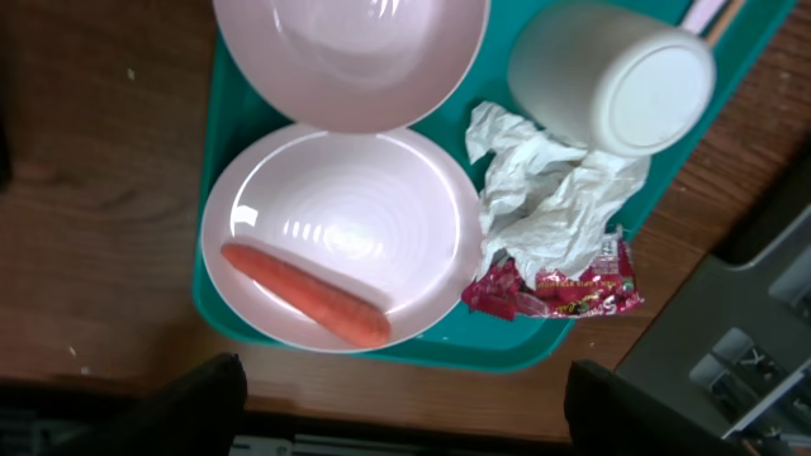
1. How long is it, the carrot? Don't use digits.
fourteen centimetres
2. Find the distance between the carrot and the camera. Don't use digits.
thirty centimetres
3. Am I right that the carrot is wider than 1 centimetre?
yes
